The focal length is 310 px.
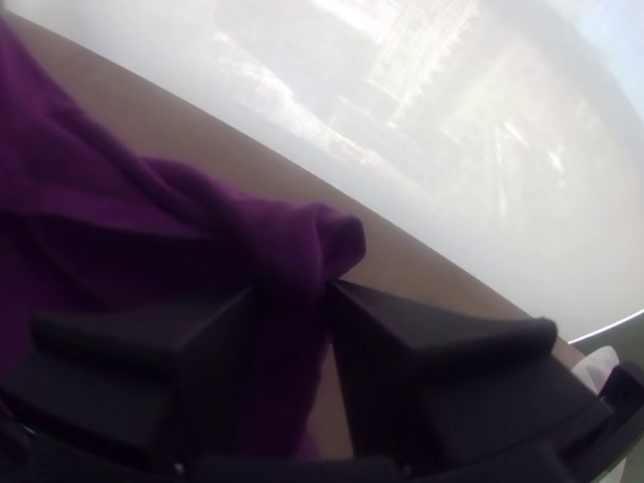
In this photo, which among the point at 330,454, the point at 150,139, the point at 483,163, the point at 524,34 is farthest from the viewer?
the point at 483,163

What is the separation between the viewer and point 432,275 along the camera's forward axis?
182 millimetres

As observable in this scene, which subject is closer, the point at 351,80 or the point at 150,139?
the point at 150,139

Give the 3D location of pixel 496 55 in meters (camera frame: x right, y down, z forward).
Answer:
(0.214, -0.208, 0.270)

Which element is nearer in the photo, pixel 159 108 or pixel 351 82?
pixel 159 108

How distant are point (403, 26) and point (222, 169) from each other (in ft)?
0.926

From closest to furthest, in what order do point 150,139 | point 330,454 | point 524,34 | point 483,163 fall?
point 330,454 < point 150,139 < point 524,34 < point 483,163

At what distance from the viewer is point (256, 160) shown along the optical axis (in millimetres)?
169

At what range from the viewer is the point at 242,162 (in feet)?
0.540

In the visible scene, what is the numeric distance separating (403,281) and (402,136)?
273mm

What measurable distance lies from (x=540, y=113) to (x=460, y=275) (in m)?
0.267

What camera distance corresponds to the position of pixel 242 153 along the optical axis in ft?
0.548

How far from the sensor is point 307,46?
335 millimetres

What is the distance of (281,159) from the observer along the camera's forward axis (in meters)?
0.176

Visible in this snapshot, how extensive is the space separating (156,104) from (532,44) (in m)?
0.398

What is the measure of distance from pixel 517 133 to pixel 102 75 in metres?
0.432

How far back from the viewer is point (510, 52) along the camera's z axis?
0.262m

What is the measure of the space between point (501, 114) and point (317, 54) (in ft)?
0.806

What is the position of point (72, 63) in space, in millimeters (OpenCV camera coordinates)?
(-187, -128, 143)

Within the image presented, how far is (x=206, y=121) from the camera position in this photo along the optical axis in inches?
6.56

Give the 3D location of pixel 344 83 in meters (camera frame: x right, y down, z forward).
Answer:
(0.032, -0.202, 0.358)

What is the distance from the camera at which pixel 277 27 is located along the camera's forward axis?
325 millimetres

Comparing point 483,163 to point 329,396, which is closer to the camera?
point 329,396
